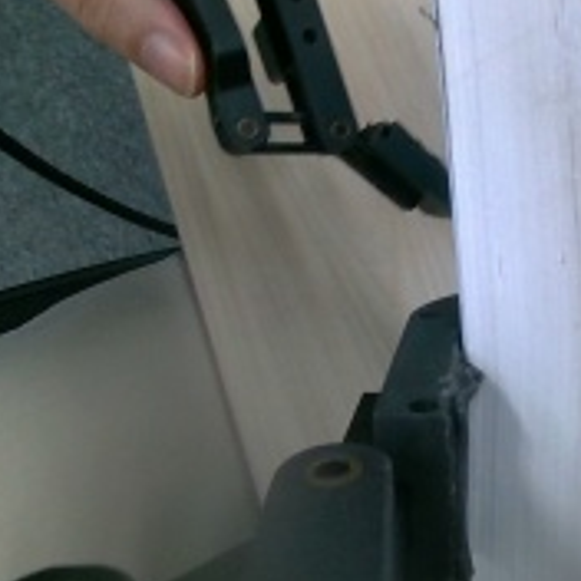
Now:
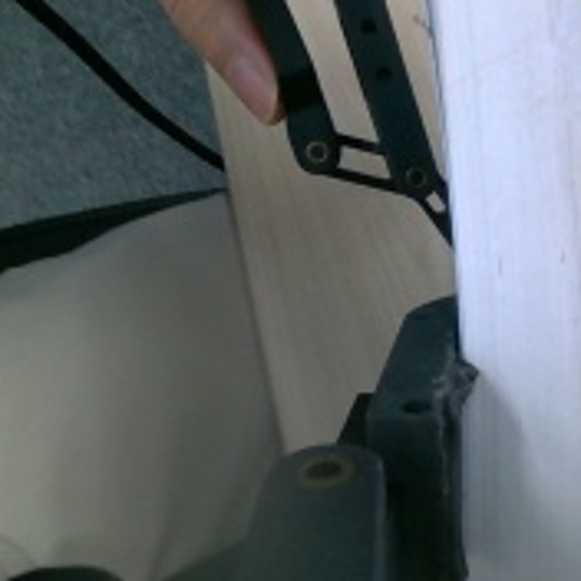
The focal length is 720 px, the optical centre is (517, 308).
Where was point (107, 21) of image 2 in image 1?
[39, 89]
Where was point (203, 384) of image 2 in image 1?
[171, 454]
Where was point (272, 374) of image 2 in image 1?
[247, 435]
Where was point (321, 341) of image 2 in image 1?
[297, 395]
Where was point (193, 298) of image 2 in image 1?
[153, 363]
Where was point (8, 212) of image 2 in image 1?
out of view
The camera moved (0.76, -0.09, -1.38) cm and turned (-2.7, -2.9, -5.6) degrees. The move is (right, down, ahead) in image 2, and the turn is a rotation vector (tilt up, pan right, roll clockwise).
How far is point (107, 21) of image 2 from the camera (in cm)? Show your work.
In image 1: (39, 89)
Lens distortion: small
Without the rotation = (39, 89) rotated by (2.7, 2.9, 5.6) degrees = (107, 15)
Disparity in y = 15 - 21 = -6 px, too small to triangulate
Estimated depth ≈ 109.6 cm
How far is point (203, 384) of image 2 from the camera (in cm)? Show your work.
In image 1: (171, 454)
Lens distortion: small
Without the rotation = (171, 454) rotated by (2.7, 2.9, 5.6) degrees = (207, 385)
Disparity in x = 207 - 203 = 4 px, too small to triangulate
Estimated depth ≈ 34.7 cm
